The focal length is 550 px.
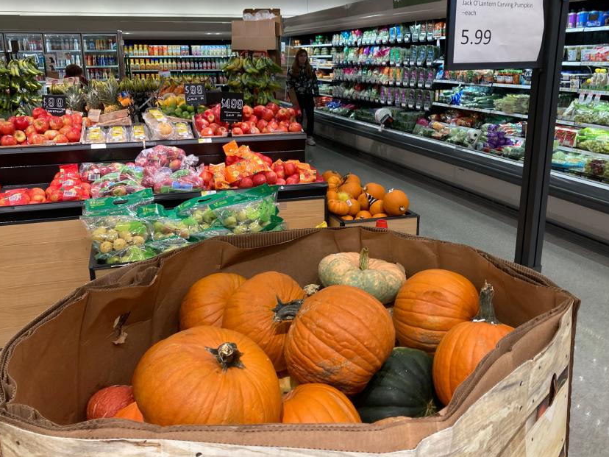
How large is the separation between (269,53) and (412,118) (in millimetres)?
2279

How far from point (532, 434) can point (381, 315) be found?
370 mm

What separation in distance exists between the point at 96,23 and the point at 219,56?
8.17ft

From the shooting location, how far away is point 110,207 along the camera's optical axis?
8.06ft

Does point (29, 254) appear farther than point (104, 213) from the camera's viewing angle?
Yes

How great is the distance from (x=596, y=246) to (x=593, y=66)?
5.77 ft

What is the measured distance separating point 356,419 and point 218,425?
0.42 metres

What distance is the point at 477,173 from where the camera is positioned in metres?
5.86

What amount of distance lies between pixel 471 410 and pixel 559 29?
3.58 feet

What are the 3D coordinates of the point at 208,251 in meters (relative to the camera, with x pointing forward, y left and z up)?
(1.45, 0.25, -0.06)

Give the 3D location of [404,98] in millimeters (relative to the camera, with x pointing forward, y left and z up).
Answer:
(8329, -1536, 1992)

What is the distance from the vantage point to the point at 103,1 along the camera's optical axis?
1114 cm

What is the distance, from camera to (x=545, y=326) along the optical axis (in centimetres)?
93

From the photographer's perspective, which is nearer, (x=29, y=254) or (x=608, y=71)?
(x=29, y=254)

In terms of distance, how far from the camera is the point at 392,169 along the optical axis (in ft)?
26.0

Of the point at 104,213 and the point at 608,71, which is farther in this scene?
the point at 608,71

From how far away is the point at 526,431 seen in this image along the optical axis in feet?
2.94

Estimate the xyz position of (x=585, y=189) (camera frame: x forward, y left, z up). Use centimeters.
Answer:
(448, -231, 32)

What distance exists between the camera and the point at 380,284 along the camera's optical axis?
1.39 m

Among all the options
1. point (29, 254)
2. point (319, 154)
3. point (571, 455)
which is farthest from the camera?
point (319, 154)

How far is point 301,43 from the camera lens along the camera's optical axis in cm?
1326

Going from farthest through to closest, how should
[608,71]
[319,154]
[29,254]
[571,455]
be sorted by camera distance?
[319,154] > [608,71] > [29,254] > [571,455]

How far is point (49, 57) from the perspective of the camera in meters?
10.3
